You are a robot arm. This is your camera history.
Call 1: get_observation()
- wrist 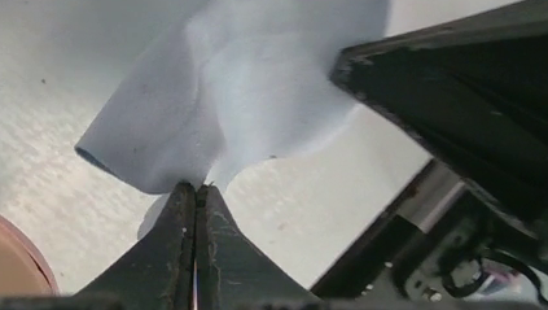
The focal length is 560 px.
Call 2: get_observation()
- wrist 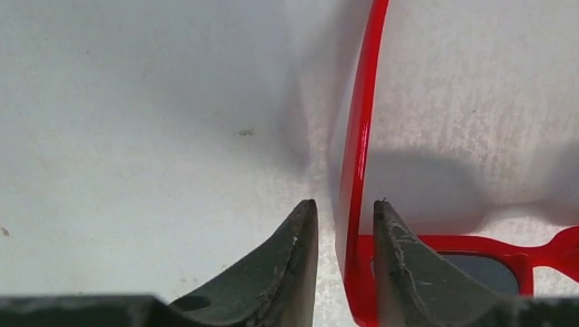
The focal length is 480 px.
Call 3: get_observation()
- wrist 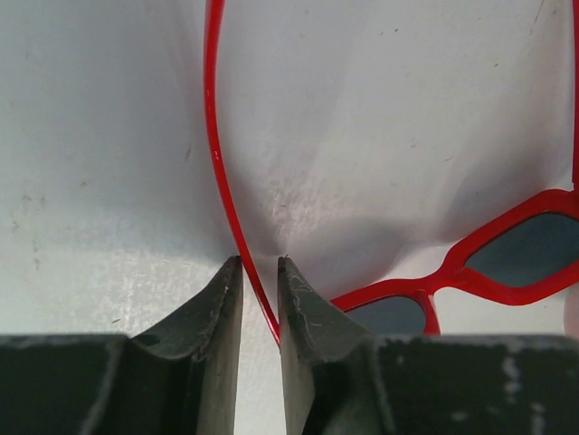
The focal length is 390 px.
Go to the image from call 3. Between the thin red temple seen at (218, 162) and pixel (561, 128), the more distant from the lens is pixel (561, 128).
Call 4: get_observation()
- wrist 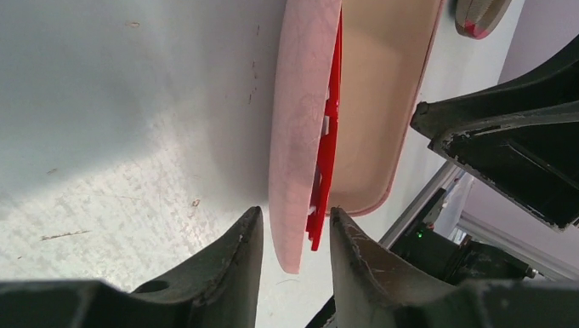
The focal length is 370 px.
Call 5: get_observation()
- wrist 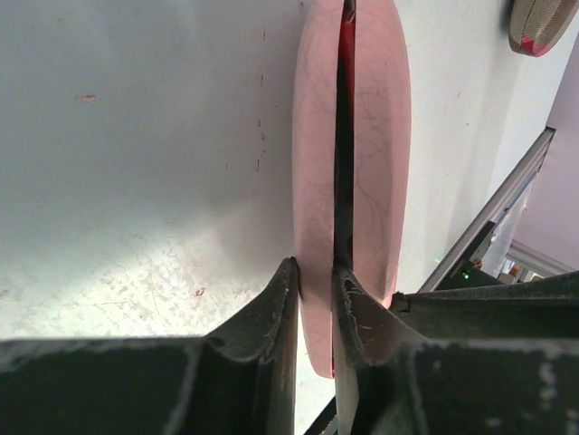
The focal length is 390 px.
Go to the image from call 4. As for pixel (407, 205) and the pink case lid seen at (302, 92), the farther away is pixel (407, 205).
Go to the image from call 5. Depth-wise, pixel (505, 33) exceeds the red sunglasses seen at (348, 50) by 165 mm.
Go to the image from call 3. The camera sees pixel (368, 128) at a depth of 136 mm.
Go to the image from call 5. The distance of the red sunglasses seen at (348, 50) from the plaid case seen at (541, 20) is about 209 mm.
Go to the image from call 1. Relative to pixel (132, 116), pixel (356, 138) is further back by 163 mm.
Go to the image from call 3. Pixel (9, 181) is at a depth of 104 mm.
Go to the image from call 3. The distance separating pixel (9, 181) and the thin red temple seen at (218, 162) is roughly 60 mm.
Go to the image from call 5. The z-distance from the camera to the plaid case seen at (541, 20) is 236 mm.
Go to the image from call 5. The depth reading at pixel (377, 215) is 120 mm.
